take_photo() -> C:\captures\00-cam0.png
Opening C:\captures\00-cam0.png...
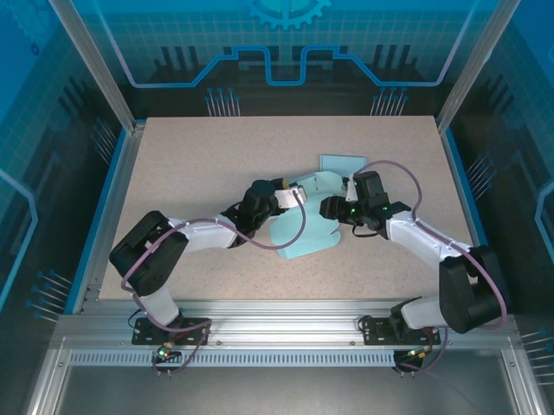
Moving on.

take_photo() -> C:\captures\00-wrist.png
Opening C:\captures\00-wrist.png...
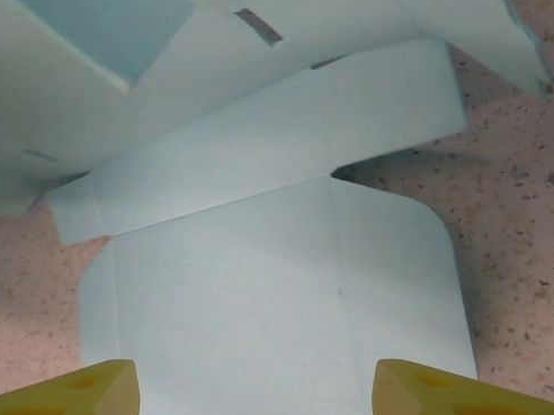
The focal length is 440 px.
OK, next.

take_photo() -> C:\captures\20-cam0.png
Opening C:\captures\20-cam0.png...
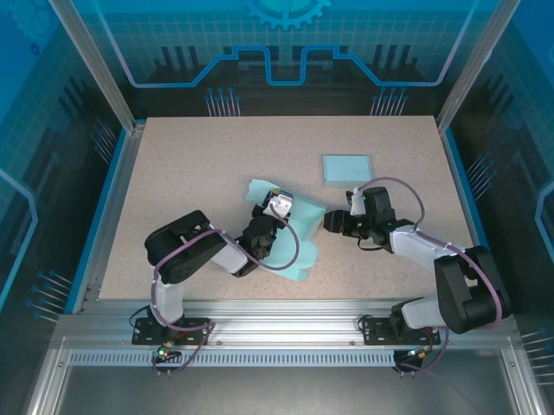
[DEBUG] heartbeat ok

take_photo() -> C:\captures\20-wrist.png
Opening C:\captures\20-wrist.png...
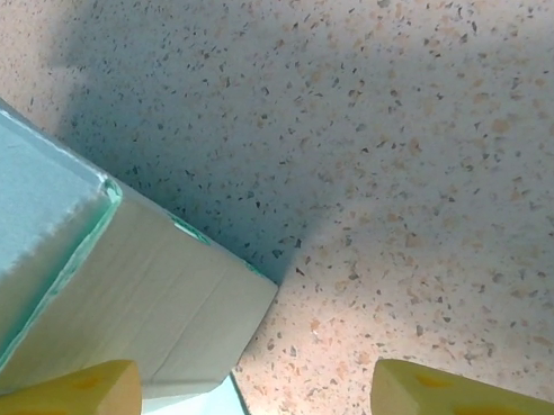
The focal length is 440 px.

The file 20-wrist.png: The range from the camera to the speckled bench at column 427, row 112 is 14.1 centimeters.
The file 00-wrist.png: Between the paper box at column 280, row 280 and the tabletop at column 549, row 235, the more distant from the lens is the paper box.
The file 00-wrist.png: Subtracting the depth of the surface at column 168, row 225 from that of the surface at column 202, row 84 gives -5.0 centimeters.
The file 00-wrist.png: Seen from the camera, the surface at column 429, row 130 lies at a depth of 15.7 centimeters.
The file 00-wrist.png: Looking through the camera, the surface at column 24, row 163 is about 23.4 centimeters away.
